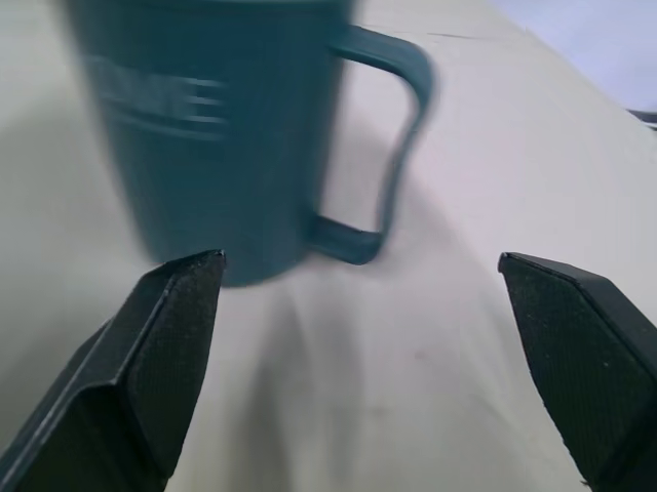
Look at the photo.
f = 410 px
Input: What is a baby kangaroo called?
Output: A joey
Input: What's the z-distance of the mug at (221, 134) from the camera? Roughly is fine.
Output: 4 inches
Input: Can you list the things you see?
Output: A mug, a pale surface, two gripper fingers
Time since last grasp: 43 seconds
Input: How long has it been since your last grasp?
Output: It has been 43 seconds since my last grasp.
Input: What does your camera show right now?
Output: A teal mug with a handle stands on a whitish surface, with two dark gripper fingers in the foreground.
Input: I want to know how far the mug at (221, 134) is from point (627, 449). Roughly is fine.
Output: 4 inches
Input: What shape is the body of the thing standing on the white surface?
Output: Roughly cylindrical, slightly tapered
